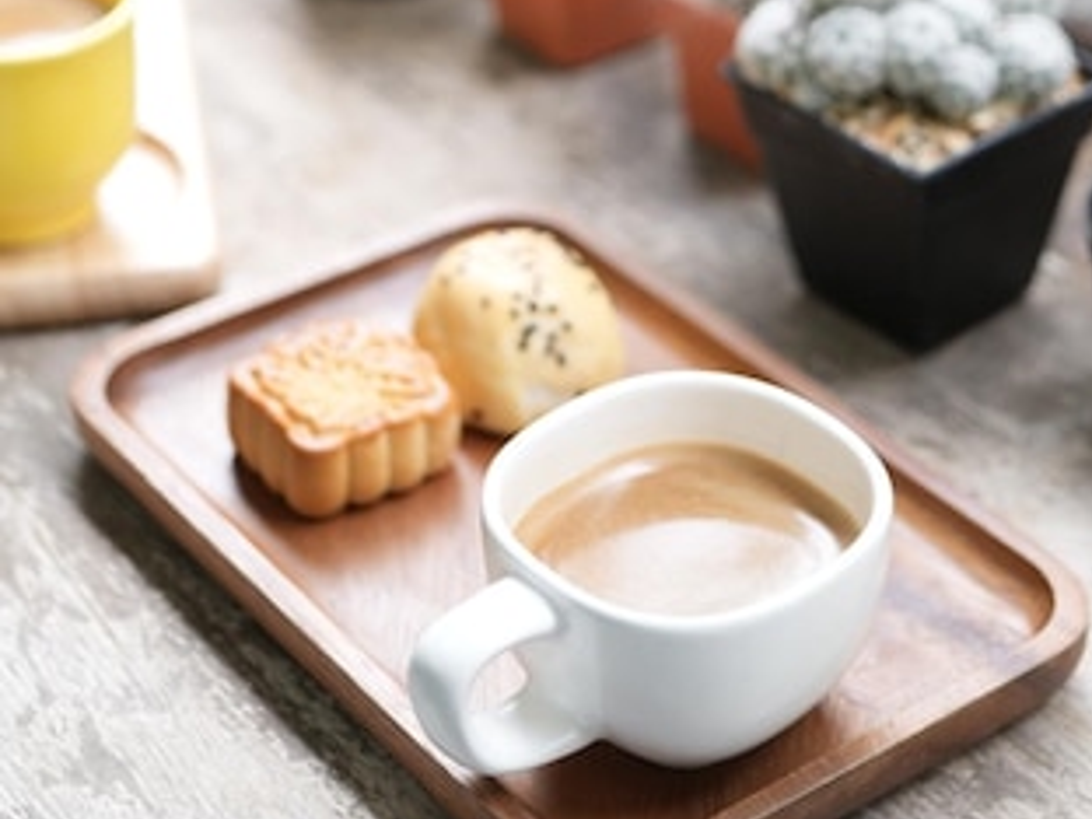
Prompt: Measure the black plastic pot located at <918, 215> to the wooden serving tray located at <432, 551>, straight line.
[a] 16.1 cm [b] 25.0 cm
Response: [a] 16.1 cm

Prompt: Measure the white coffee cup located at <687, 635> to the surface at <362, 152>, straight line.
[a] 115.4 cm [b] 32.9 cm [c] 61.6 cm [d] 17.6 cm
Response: [b] 32.9 cm

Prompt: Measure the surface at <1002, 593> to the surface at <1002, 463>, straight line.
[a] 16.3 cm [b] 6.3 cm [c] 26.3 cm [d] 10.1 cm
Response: [b] 6.3 cm

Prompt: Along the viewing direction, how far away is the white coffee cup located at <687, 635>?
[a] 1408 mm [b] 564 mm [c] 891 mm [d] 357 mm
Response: [c] 891 mm

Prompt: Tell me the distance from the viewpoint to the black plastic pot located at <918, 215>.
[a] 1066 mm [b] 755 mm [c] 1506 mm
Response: [a] 1066 mm

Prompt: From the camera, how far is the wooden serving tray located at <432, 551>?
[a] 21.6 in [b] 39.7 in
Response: [b] 39.7 in

